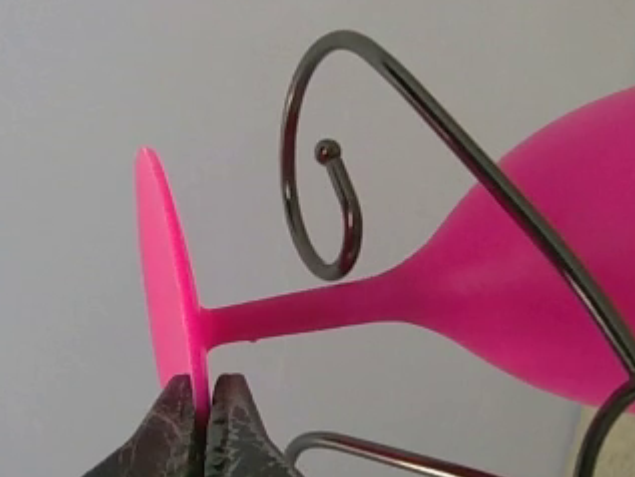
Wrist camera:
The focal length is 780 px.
From this vantage point, how far off is pixel (203,67)?
about 39.7cm
Pixel (273,239) and pixel (41,185): which is further from the camera?
pixel (273,239)
Please give distance of pixel (41,185) from pixel (45,221).
about 1.9cm
